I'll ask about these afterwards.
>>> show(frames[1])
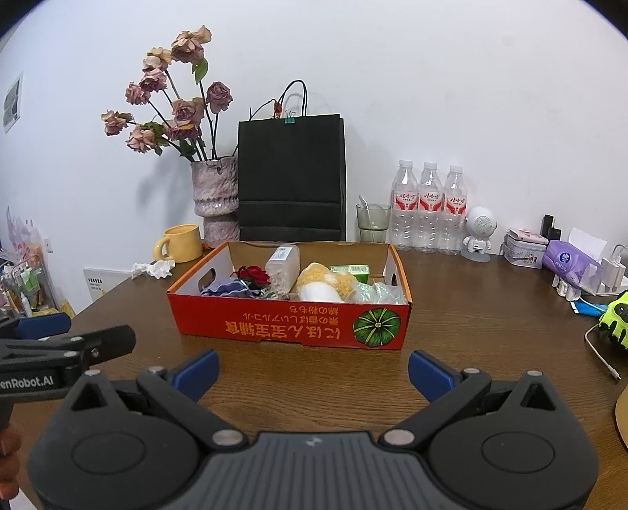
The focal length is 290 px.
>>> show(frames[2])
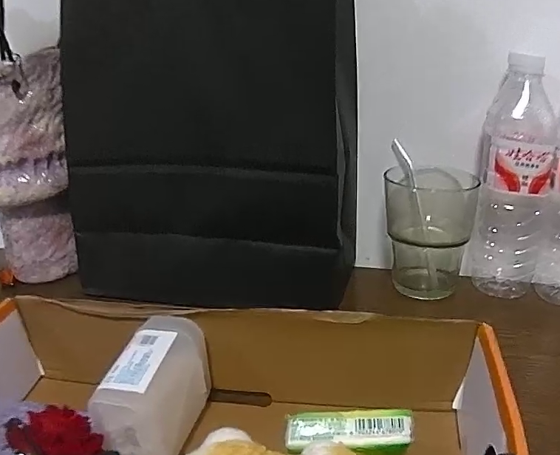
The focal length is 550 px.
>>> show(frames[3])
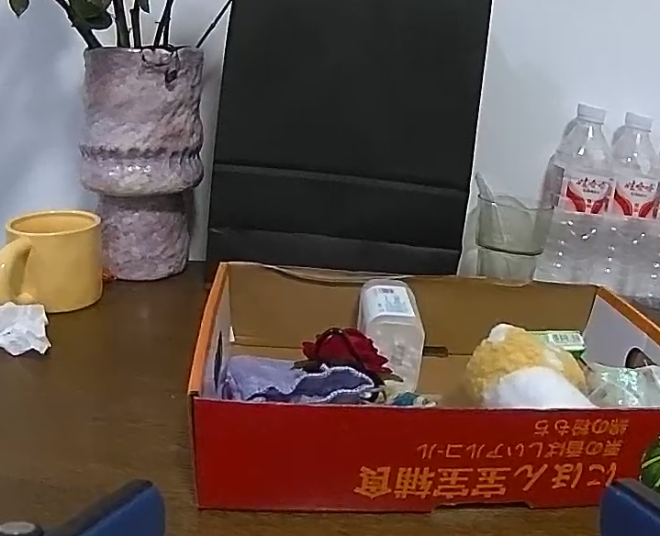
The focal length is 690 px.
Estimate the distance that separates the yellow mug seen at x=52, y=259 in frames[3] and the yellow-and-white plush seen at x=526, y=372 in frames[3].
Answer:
41.6 centimetres
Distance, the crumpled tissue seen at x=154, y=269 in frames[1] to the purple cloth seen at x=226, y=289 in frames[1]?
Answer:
29.3 centimetres
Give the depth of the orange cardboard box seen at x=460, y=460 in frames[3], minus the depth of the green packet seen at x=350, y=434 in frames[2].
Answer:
9.4 centimetres
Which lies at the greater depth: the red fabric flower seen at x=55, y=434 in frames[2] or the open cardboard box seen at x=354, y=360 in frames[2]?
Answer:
The open cardboard box
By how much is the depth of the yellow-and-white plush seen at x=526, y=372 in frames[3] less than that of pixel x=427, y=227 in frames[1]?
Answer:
26.7 centimetres
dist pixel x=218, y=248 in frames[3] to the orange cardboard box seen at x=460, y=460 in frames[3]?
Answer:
39.4 centimetres
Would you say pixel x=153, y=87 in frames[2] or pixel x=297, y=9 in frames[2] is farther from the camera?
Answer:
Pixel x=153, y=87 in frames[2]
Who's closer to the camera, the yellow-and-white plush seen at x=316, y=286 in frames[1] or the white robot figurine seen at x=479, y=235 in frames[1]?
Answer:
The yellow-and-white plush
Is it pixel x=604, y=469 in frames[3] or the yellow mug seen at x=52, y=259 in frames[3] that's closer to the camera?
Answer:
Pixel x=604, y=469 in frames[3]
